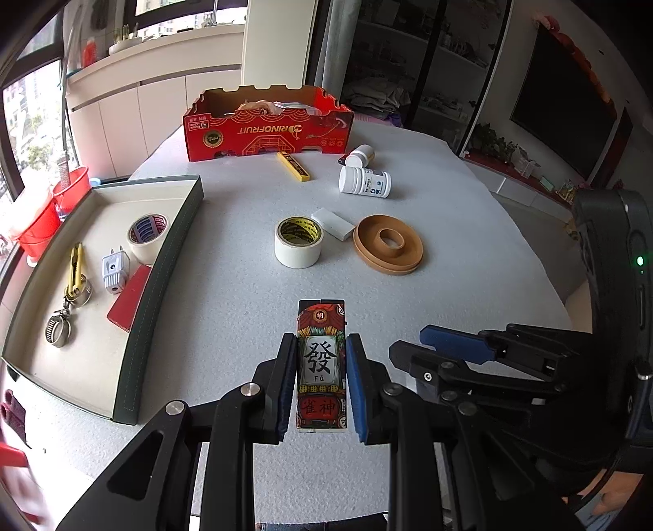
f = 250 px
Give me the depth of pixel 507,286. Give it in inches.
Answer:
That's 11.2 inches.
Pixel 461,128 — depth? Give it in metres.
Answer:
It's 1.261 metres away.
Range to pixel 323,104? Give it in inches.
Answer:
About 18.6 inches.
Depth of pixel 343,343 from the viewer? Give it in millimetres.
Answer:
The depth is 115 millimetres.
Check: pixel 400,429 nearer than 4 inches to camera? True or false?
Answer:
True
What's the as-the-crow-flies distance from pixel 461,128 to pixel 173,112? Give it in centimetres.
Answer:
My estimate is 172.1 centimetres.
